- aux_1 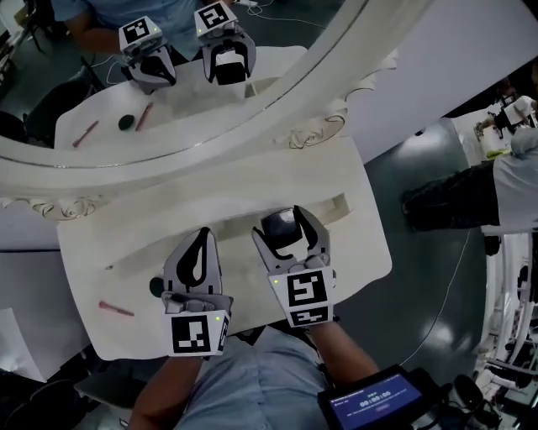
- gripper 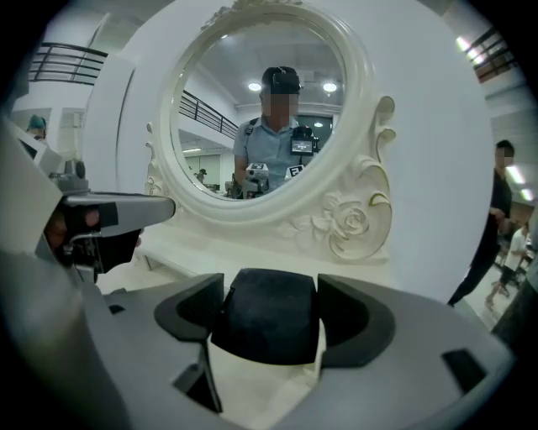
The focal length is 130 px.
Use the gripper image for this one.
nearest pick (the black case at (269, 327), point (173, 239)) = black case at (269, 327)
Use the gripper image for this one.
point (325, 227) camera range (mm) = 205
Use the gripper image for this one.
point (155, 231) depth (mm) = 291
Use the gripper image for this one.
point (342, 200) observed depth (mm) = 184
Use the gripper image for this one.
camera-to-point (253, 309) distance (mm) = 82
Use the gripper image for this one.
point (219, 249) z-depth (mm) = 253
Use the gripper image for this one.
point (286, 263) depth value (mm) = 224
